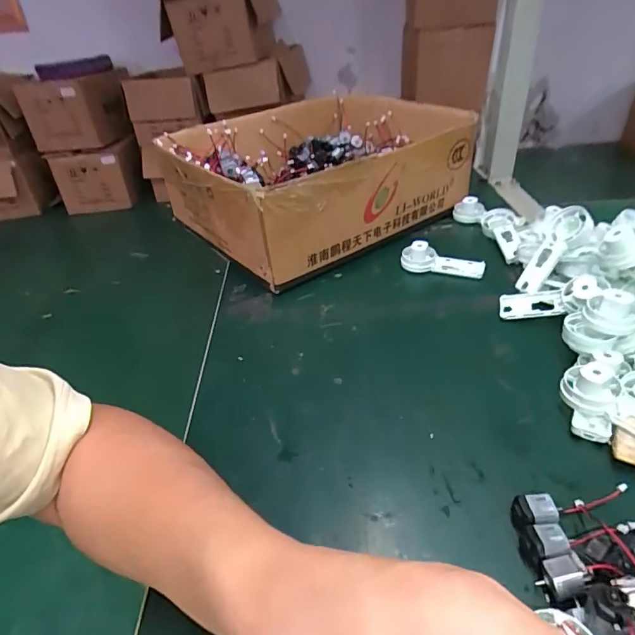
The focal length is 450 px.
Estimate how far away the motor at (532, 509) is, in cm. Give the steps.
Endpoints: (510, 512), (558, 509)
Actual size ~ 2.9 cm
Size in the image = sqrt((558 - 510)**2 + (512 - 509)**2) = 48 px
Distance = focal length * actual size / size in the image = 450 * 2.9 / 48 = 27.2 cm
